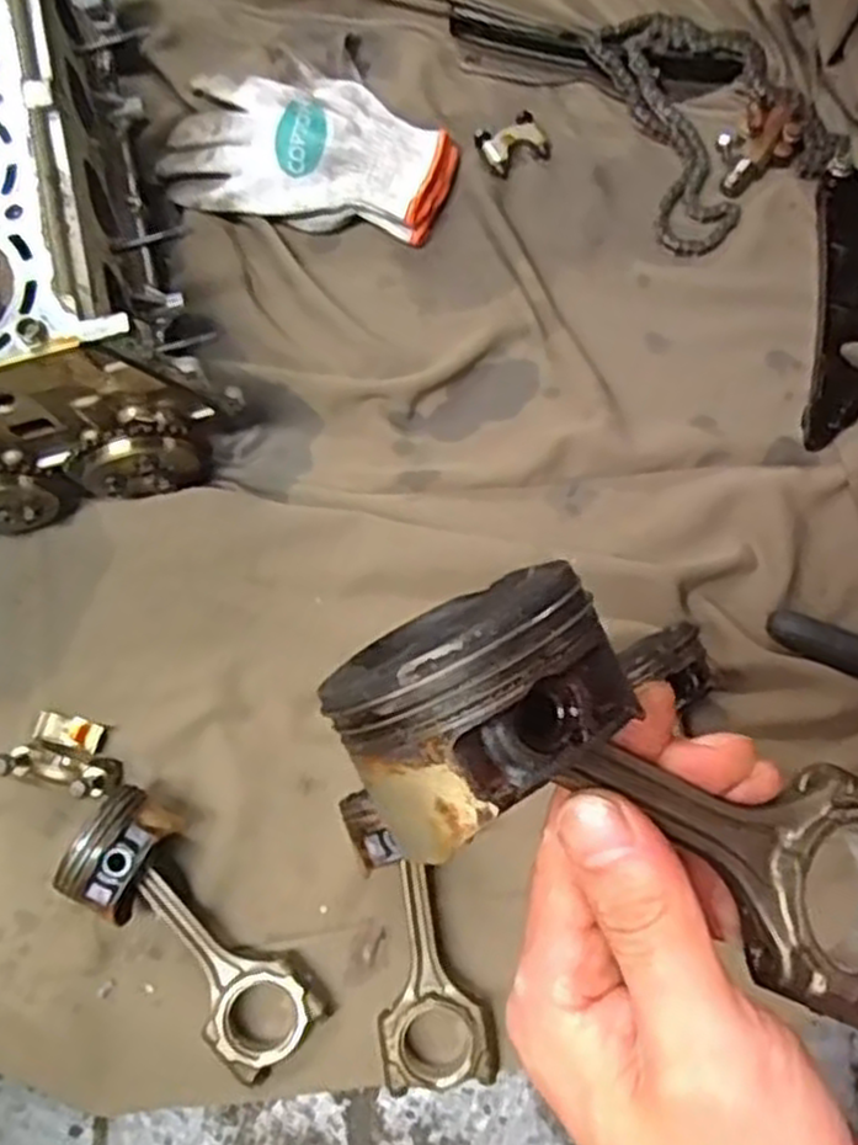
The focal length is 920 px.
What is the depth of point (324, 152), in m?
0.657
